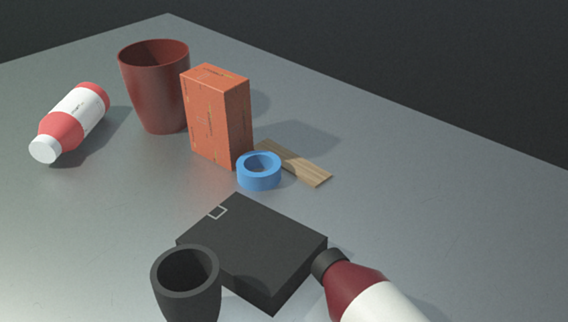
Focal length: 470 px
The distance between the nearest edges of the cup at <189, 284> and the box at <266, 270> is 14 mm.
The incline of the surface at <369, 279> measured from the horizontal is 7 degrees.
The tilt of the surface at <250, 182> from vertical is 0 degrees.
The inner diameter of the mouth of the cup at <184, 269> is 39 mm.
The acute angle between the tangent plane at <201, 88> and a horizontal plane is 90 degrees.
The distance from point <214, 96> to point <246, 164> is 84 mm.
